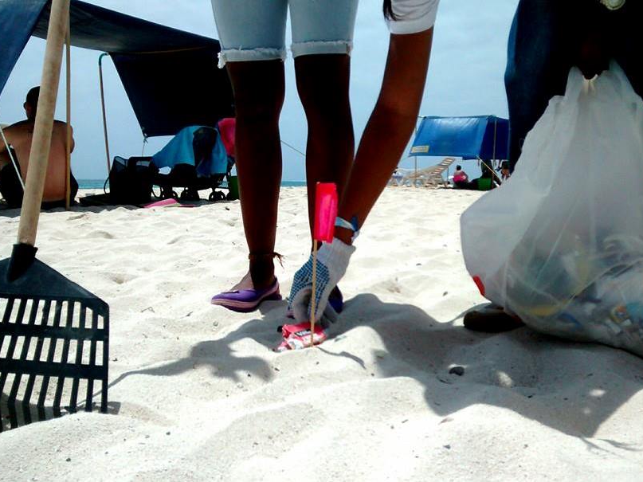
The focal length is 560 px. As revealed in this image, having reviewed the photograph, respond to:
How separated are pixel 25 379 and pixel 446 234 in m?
1.88

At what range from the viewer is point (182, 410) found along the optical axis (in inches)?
34.6

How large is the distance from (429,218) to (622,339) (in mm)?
2162

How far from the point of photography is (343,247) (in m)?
1.16

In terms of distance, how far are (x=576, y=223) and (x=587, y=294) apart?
0.45 ft

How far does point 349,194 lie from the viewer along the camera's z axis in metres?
1.20

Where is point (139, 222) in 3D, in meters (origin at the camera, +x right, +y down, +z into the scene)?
(-1.02, -0.10, 3.16)

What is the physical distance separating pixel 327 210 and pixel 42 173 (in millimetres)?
541

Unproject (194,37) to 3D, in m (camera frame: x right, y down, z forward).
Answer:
(-1.36, -2.19, 6.01)

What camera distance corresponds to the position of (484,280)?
1.18 metres

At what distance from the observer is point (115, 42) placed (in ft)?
19.3

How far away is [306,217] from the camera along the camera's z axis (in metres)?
3.24

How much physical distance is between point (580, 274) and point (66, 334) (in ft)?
2.99

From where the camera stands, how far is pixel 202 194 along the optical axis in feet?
21.5

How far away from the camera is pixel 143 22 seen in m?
5.41

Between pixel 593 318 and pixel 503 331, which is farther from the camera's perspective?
pixel 503 331

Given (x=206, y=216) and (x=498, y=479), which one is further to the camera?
(x=206, y=216)

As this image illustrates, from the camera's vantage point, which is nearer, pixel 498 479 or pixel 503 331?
pixel 498 479

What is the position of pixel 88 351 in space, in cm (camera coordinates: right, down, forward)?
(-48, 23, 115)

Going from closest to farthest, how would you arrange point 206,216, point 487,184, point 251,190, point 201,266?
point 251,190
point 201,266
point 206,216
point 487,184

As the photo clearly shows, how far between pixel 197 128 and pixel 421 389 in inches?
172

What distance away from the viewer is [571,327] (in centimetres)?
106

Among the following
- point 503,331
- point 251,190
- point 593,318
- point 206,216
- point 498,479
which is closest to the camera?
point 498,479
